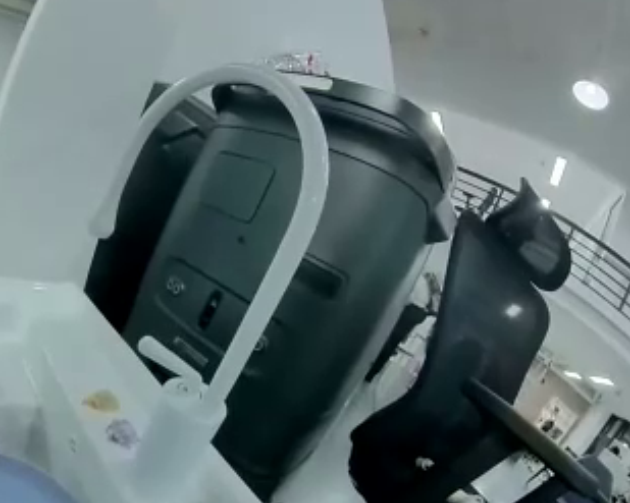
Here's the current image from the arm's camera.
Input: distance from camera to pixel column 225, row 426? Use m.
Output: 0.543 m
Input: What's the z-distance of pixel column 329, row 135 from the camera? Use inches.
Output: 23.8 in
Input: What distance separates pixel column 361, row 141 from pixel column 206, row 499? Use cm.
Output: 58.8 cm
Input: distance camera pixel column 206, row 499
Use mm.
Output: 206 mm
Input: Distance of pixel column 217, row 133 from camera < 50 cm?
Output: no
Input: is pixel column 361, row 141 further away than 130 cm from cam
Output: no
